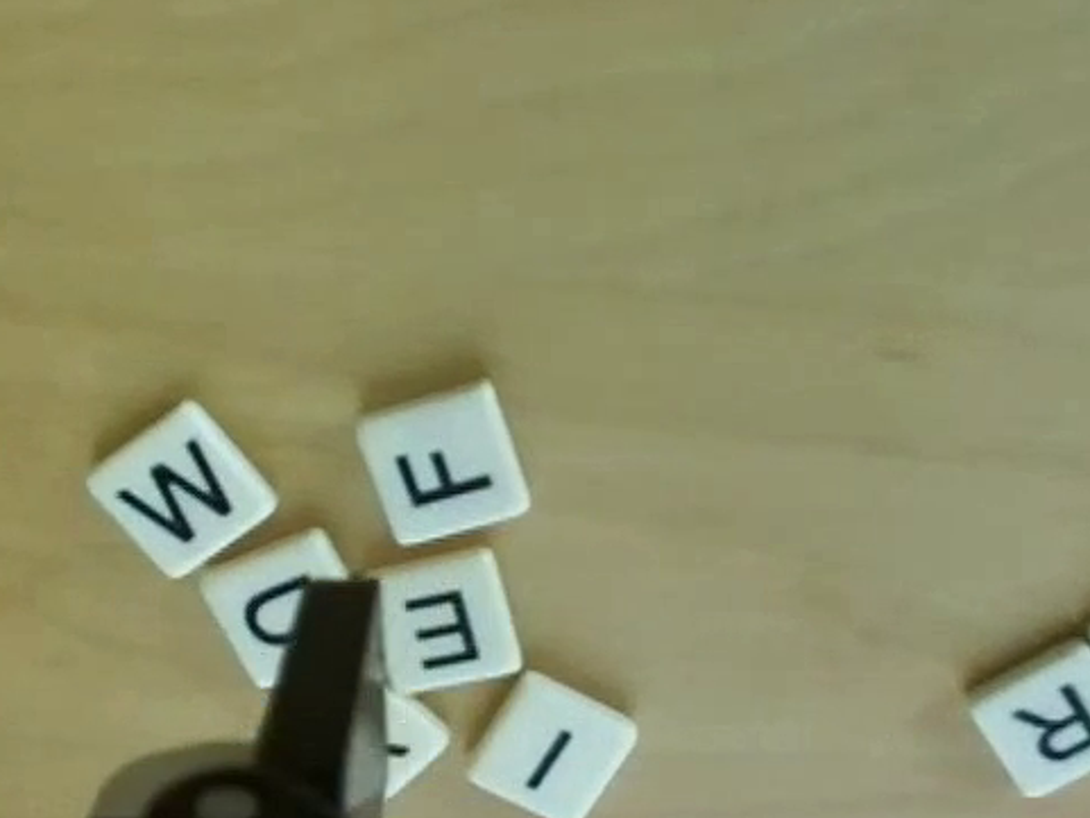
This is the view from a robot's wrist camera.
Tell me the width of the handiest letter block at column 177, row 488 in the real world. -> 0.8 in.
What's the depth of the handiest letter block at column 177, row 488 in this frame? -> 8.7 in.
